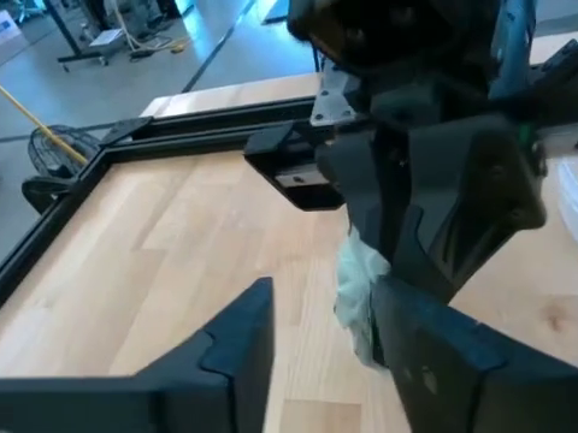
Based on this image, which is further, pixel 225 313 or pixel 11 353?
pixel 11 353

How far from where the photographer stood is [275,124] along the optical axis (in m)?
0.484

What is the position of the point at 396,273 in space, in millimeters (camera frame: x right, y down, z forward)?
(36, 19, 131)

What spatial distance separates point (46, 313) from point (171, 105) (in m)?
0.372

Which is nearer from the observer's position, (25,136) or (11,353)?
(11,353)

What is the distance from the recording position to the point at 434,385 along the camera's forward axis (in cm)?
7.3

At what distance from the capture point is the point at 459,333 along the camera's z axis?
70 millimetres

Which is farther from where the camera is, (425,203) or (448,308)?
(425,203)

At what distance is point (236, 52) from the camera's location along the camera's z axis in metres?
3.625

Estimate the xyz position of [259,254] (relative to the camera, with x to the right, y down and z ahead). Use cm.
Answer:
(-2.7, 3.4, 35.3)

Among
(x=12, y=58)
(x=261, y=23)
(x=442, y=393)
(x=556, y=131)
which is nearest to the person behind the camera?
(x=442, y=393)

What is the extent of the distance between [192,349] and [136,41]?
5359 mm

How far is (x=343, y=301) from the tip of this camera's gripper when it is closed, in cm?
2.9

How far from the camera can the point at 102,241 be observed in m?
0.426

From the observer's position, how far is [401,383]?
0.089 meters

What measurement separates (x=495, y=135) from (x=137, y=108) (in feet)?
11.266

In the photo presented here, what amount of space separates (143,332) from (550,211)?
1.128 ft

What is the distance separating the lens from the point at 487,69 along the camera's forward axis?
12.9 cm

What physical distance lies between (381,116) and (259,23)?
4.462 metres

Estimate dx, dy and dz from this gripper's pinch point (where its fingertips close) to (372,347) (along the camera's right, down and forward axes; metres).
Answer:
(0.018, 0.022, 0.017)

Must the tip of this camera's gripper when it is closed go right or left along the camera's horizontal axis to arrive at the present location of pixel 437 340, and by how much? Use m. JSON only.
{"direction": "right", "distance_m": 0.018}

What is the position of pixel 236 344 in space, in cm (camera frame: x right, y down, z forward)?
(-0.9, 2.2, 6.7)

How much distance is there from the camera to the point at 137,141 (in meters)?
0.544

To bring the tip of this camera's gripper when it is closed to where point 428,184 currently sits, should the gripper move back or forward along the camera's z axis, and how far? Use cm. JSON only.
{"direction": "forward", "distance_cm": 1.9}

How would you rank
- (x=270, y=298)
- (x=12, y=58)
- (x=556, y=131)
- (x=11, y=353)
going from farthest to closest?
(x=12, y=58)
(x=11, y=353)
(x=556, y=131)
(x=270, y=298)

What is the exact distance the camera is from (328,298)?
0.986ft

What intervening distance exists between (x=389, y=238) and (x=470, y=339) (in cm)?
7.4
